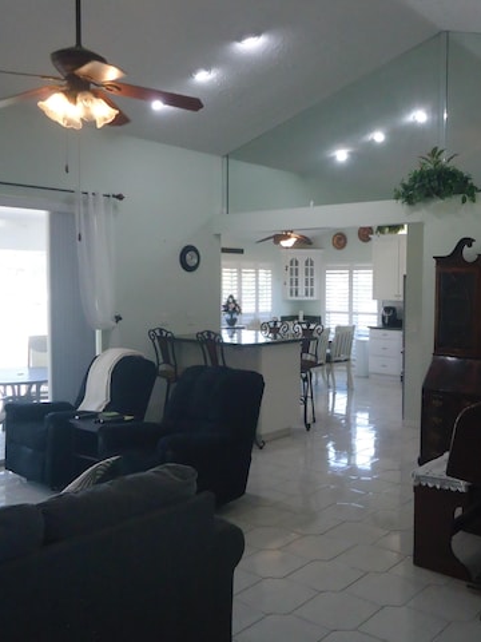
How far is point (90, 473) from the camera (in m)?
2.389
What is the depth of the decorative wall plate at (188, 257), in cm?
685.9
